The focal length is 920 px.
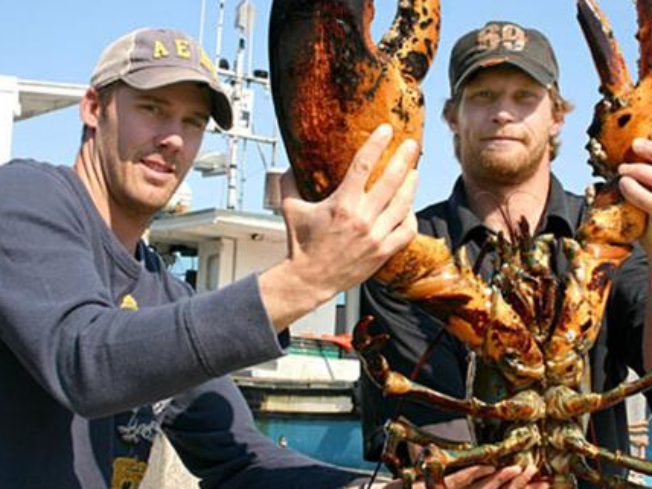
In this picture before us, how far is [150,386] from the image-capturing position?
205 centimetres

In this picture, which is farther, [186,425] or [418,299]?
[186,425]

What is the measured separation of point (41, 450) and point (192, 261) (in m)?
17.0

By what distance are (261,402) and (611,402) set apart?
1260cm

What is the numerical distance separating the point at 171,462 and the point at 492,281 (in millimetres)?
3292

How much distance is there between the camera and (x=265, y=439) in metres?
3.65

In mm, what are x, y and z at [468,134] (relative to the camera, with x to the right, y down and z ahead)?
(571, -440, 3676)

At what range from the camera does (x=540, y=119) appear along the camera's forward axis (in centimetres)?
363

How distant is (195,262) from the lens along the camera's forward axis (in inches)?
770

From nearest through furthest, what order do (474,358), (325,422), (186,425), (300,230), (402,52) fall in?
(300,230), (402,52), (474,358), (186,425), (325,422)

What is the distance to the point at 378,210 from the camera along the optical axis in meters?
1.97

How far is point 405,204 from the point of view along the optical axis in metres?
2.03

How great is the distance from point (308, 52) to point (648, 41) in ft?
3.65

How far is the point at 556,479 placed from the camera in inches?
107

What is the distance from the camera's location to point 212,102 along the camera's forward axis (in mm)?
3179

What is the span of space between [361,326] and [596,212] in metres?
0.80

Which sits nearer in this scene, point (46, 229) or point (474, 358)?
point (46, 229)

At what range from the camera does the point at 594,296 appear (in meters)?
2.69

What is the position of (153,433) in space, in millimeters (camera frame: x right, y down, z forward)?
(-614, 672, 3338)

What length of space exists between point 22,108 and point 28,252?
1793 centimetres

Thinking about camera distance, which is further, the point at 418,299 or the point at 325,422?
the point at 325,422

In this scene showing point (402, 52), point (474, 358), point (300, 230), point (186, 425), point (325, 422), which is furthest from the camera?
point (325, 422)

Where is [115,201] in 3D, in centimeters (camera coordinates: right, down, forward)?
(-69, -14, 305)
